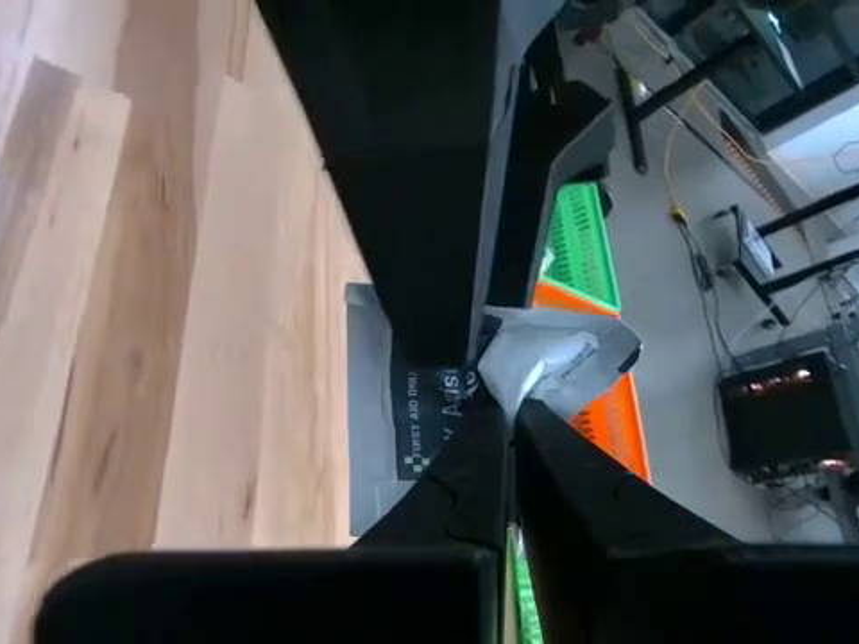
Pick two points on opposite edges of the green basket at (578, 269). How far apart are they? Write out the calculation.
Real size ~ 5.0 cm
Edge pixels: (553, 256), (609, 245)
Size in the image = sqrt((609 - 553)**2 + (256 - 245)**2) = 57 px
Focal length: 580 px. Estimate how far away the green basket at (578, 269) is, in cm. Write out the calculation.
Distance from the camera = focal length * real size / size in the image = 580 * 5.0 / 57 = 50.9 cm
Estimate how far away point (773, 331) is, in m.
3.391
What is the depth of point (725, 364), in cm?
294.4
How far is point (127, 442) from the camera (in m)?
0.251
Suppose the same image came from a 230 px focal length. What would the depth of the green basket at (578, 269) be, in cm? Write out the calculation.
Distance from the camera = focal length * real size / size in the image = 230 * 5.0 / 57 = 20.2 cm
